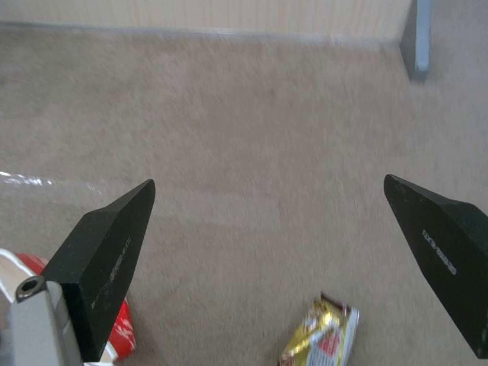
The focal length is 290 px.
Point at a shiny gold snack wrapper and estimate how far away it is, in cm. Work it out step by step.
Position in the image: (318, 339)
Endpoints: (294, 330), (349, 356)
Size in the image = √((349 - 294)² + (356 - 330)²) = 61 px
Real size ≈ 6.3 cm
Depth = focal length × real size / size in the image = 290 × 6.3 / 61 = 30.0 cm
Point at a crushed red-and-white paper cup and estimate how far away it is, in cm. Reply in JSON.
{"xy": [121, 331], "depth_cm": 31.8}
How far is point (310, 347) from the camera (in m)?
0.296
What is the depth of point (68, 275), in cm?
7.6
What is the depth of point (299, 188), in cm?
46.3
